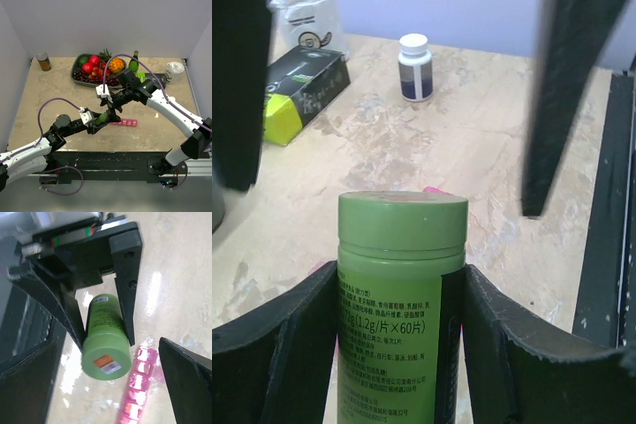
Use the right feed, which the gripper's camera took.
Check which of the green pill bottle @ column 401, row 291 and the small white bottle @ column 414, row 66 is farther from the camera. The small white bottle lies farther out.
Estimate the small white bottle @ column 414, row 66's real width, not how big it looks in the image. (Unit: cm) That'd be about 5.0 cm.
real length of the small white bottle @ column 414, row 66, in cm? 9.4 cm, roughly.
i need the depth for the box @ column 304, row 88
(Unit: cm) 49.3 cm or so.
